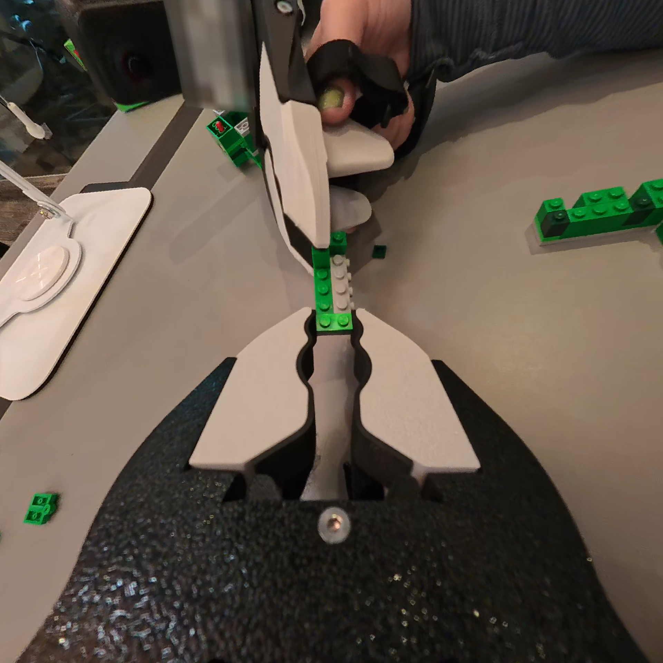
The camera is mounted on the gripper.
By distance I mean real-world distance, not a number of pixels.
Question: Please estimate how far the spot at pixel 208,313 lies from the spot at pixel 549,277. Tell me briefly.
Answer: ~211 mm

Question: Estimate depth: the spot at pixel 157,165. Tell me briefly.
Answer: About 314 mm from the camera.

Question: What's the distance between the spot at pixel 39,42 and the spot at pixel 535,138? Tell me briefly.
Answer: About 3697 mm, straight-line.

